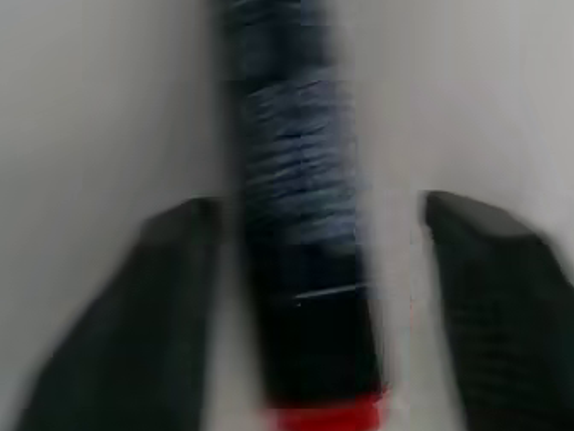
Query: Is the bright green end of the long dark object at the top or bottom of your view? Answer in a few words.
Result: Bottom, but it's red, not green.
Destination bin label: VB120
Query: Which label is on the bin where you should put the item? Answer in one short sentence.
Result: The bin is labelled VB120.
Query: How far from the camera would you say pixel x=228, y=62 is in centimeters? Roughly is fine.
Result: 10 cm
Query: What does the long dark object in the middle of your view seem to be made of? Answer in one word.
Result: Plastic
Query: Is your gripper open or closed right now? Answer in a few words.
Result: It is open.
